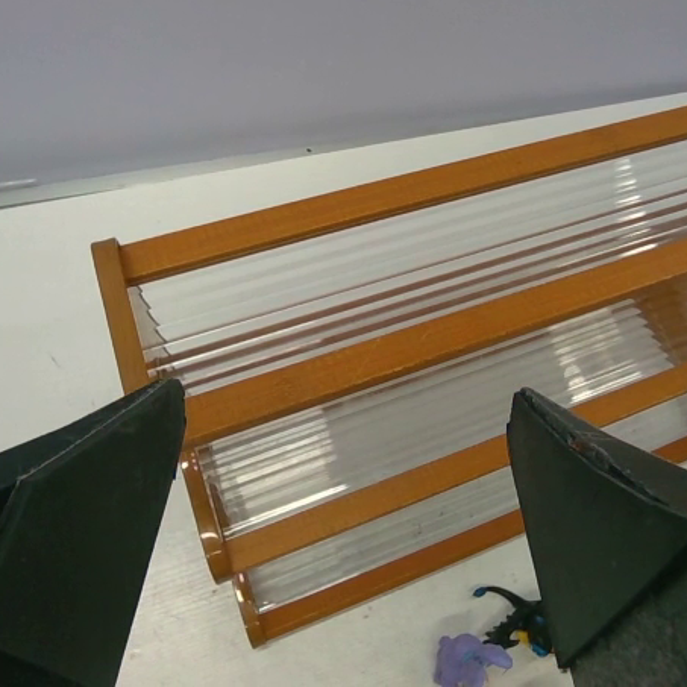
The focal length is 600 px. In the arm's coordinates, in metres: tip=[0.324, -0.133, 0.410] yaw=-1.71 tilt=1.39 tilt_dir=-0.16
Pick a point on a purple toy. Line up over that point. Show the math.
Purple toy: pixel (463, 655)
Spot straight below the gripper: (314, 549)
Offset right in the image ≈ 0.114 m
Offset up in the image ≈ -0.056 m
Image right, in the arm's axes = (cos(yaw), sin(yaw)) = (cos(-1.71), sin(-1.71)) = (-0.139, -0.990)
Image up, in the arm's axes = (-sin(yaw), cos(yaw)) = (0.990, -0.139)
Move = offset right × image right + offset up × image up = 0.114 × (-0.139, -0.990) + (-0.056) × (0.990, -0.139) = (-0.071, -0.105) m
Goal = tip + move = (0.324, -0.133) + (-0.071, -0.105) = (0.253, -0.238) m
Length of the move = √((-0.071)² + (-0.105)²) = 0.127 m
Lined up to begin with (within 0.02 m)? 0.127 ≥ 0.02, so no
